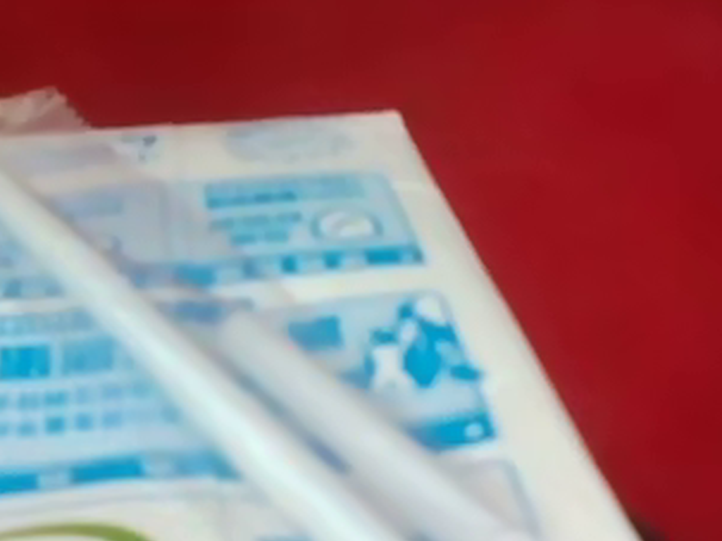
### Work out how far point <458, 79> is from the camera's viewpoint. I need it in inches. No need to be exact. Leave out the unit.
13

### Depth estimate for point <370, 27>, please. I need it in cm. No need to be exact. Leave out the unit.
33

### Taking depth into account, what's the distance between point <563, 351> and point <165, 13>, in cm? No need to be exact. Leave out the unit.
12

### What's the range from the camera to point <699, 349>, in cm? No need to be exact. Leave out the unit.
32

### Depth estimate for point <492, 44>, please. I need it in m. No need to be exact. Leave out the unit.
0.32

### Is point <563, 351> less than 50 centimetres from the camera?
Yes.

